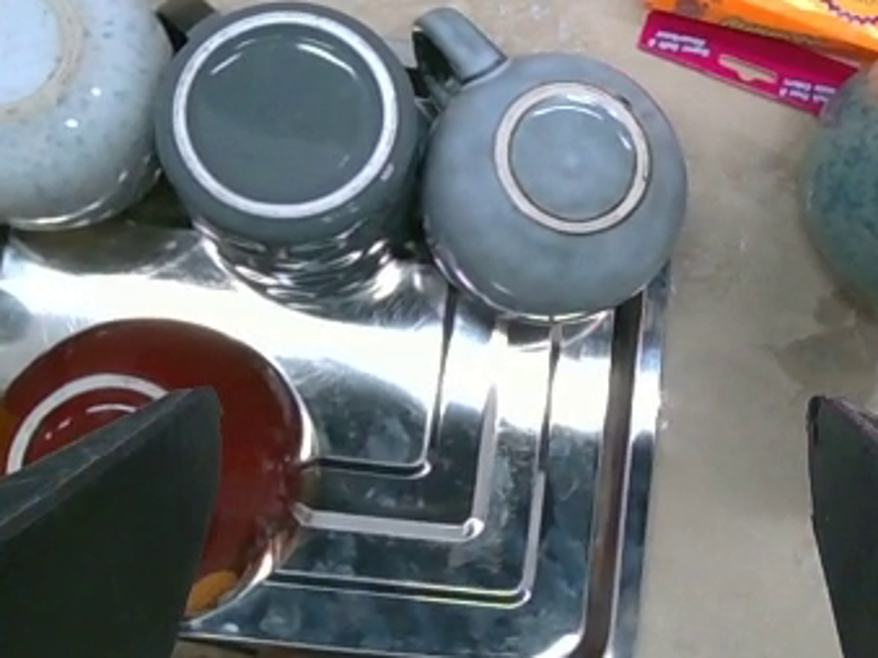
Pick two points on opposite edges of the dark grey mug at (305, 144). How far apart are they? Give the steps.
Real size ≈ 8.1 cm
Edges: (157, 127), (414, 158)
Apparent size = √((414 - 157)² + (158 - 127)²) = 259 px
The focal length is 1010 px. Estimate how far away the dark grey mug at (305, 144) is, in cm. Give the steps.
Distance from the camera = focal length · real size / apparent size = 1010 · 8.1 / 259 = 31.6 cm
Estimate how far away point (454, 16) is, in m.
0.370
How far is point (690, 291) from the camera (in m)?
0.428
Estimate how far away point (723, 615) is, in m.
0.402
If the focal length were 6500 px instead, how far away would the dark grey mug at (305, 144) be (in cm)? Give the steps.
Distance from the camera = focal length · real size / apparent size = 6500 · 8.1 / 259 = 203.3 cm
